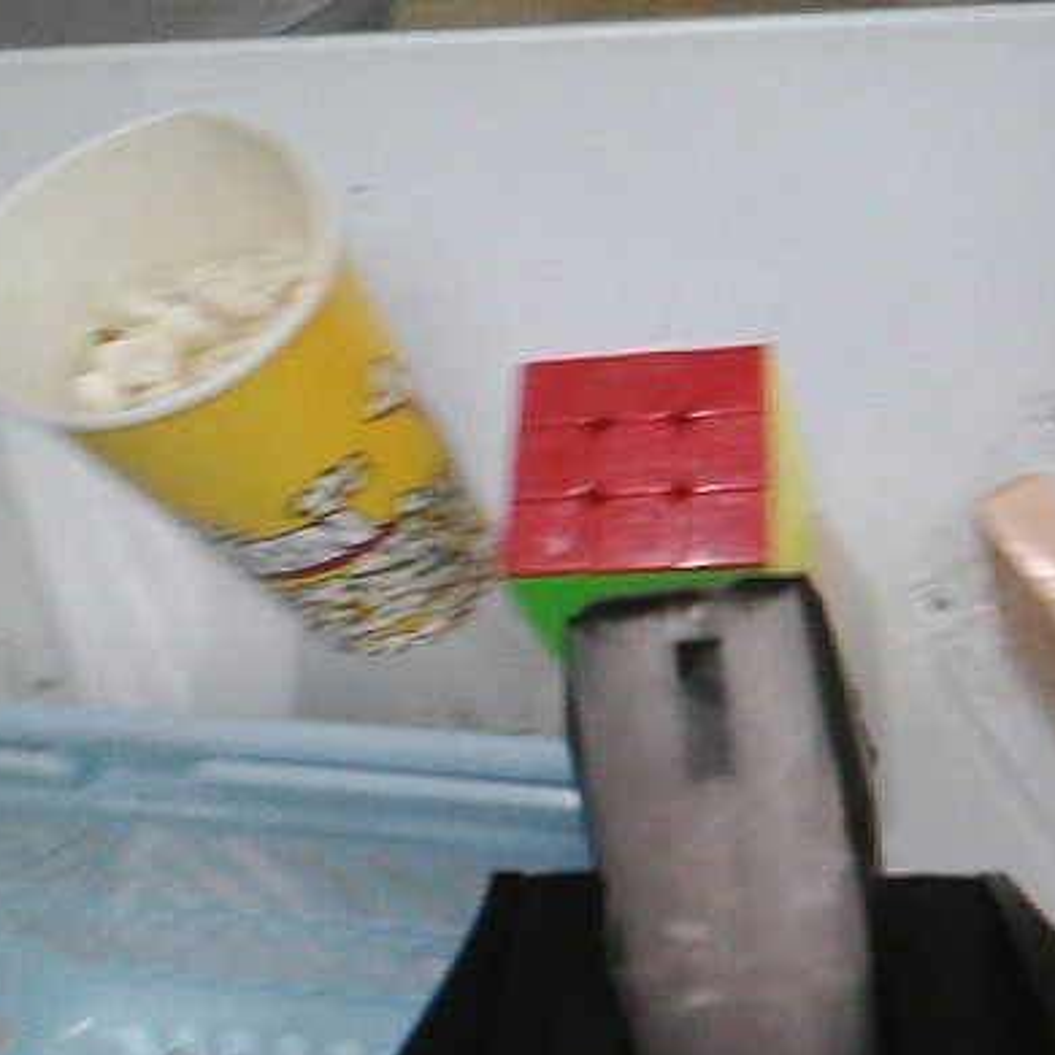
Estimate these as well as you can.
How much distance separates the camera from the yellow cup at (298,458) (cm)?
39.6 cm
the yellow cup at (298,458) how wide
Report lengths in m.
0.094 m
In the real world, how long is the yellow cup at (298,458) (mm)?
183 mm
